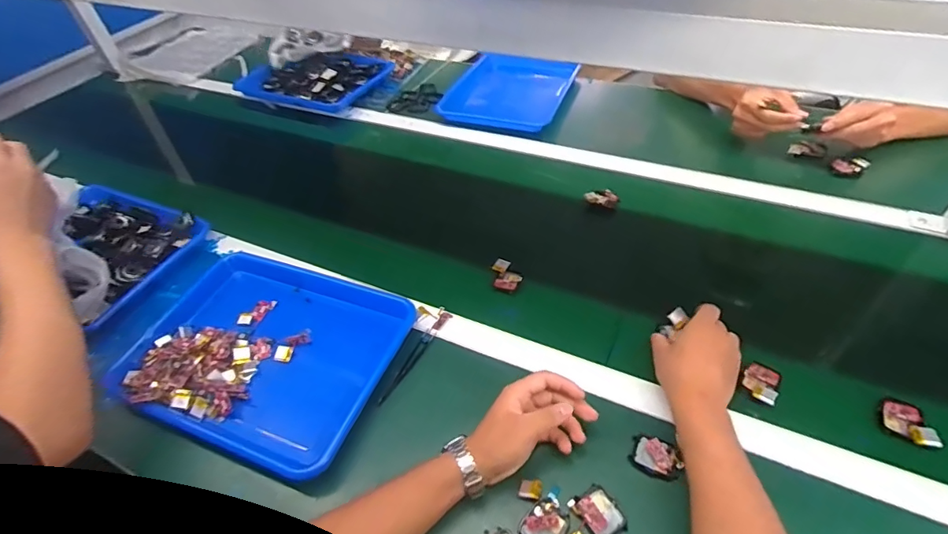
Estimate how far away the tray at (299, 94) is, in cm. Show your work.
Edge pixels: (233, 88), (393, 67)
True size parallel to the image plane ≈ 39.6 cm
Size in the image = √((393 - 233)² + (88 - 67)²) = 161 px
Focal length ≈ 480 px
Depth = focal length · true size / size in the image = 480 · 39.6 / 161 = 118.1 cm
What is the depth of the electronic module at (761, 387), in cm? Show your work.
Edge pixels: (741, 376), (778, 393)
True size parallel to the image plane ≈ 4.7 cm
Size in the image = √((778 - 741)² + (393 - 376)²) = 41 px
Depth = focal length · true size / size in the image = 480 · 4.7 / 41 = 55.0 cm
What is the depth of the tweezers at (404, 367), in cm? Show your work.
Edge pixels: (431, 330), (377, 404)
True size parallel to the image plane ≈ 11.6 cm
Size in the image = √((431 - 377)² + (404 - 330)²) = 92 px
Depth = focal length · true size / size in the image = 480 · 11.6 / 92 = 60.5 cm
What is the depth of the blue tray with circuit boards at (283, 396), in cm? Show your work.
Edge pixels: (146, 330), (353, 425)
True size parallel to the image plane ≈ 30.2 cm
Size in the image = √((353 - 146)² + (425 - 330)²) = 228 px
Depth = focal length · true size / size in the image = 480 · 30.2 / 228 = 63.6 cm
